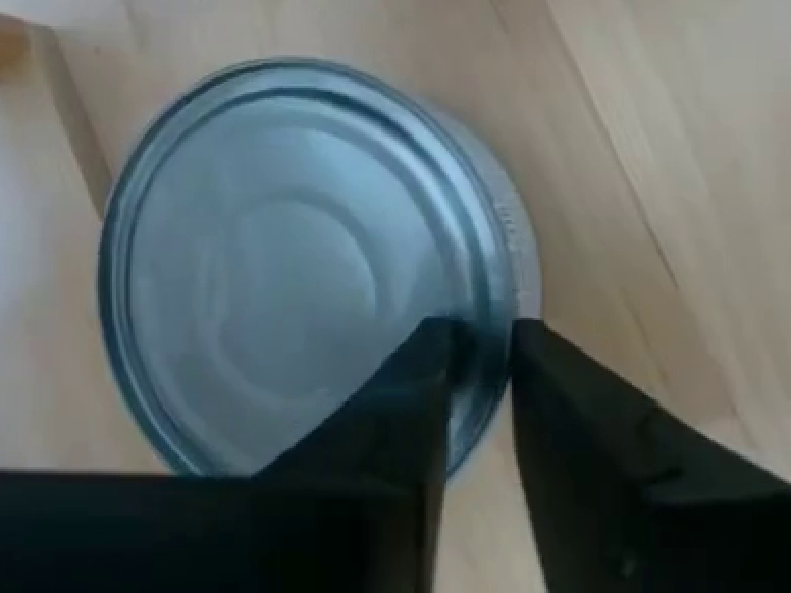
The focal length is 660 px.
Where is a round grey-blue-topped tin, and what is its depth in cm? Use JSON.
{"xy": [317, 217], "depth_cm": 11.0}
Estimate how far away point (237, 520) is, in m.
0.03
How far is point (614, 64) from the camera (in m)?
0.12
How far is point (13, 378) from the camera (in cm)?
17.4
